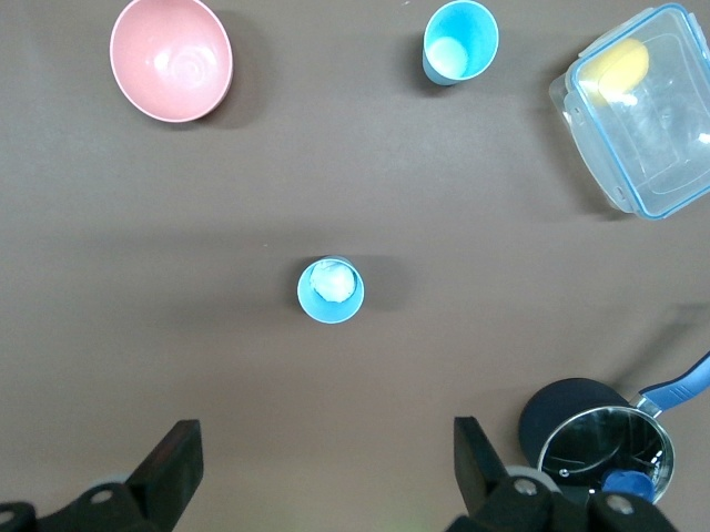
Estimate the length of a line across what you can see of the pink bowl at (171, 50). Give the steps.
Physical span ≈ 13.2 cm
Opposite edges: (111, 60), (232, 60)
Apparent span = 232 - 111 = 121 px
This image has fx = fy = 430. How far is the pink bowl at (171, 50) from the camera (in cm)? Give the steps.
Depth = focal length * physical span / apparent span = 430 * 13.2 / 121 = 46.9 cm
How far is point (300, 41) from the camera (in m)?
0.512
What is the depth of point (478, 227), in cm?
55.5
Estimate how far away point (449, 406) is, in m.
0.610
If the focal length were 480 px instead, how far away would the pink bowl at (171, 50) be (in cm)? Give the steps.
Depth = focal length * physical span / apparent span = 480 * 13.2 / 121 = 52.4 cm
